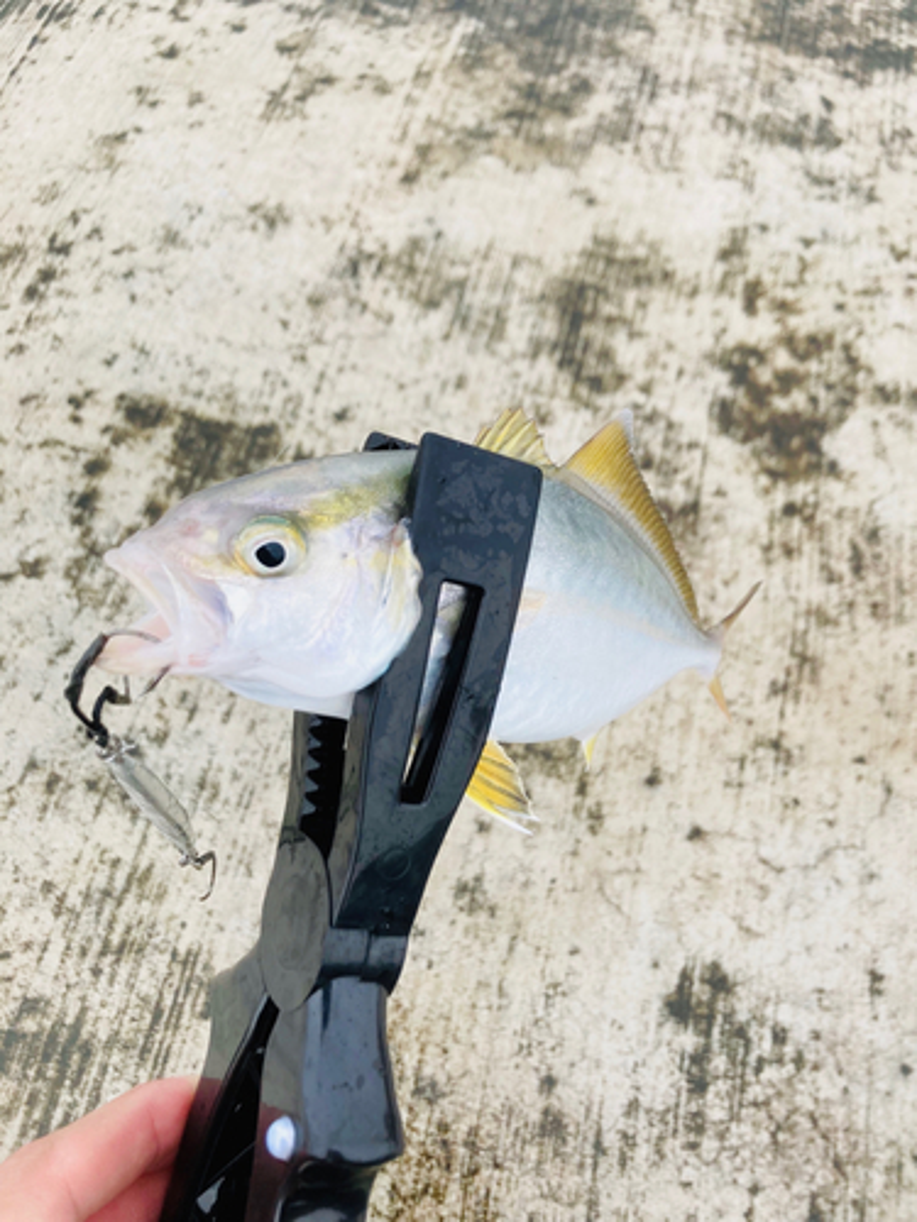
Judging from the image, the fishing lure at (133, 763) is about 7.3 centimetres long.
